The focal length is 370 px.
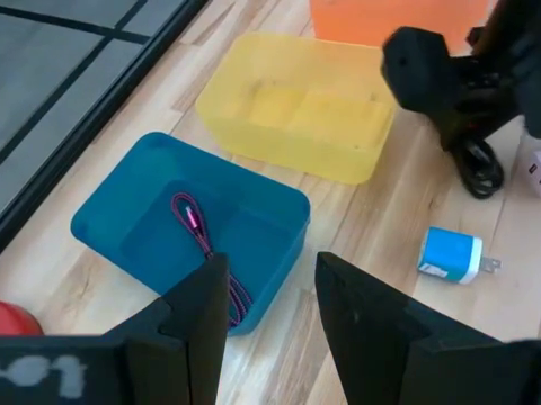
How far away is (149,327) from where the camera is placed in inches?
2.39

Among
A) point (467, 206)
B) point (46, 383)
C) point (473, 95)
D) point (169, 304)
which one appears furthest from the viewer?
point (467, 206)

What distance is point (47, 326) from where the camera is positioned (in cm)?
33.5

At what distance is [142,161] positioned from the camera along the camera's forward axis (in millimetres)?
355

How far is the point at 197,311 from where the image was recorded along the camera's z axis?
0.222 ft

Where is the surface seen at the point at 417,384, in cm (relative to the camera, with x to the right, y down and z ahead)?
(2.3, 2.8, 5.8)

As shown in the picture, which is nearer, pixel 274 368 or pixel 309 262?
pixel 274 368

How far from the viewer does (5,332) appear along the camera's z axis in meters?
0.308

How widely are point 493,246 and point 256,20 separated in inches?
16.48

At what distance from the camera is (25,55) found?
81.31 inches

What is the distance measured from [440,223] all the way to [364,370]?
295 mm

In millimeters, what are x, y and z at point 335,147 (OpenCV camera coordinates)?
(57, -49, 332)

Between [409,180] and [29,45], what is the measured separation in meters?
2.545

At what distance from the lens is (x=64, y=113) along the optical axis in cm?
175.8

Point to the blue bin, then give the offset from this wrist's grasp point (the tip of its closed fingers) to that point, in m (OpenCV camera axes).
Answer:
(189, 225), offset (-0.081, 0.003, 0.244)

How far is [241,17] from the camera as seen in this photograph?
534 millimetres

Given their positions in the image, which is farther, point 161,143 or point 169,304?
point 161,143

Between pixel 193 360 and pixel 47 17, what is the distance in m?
2.884
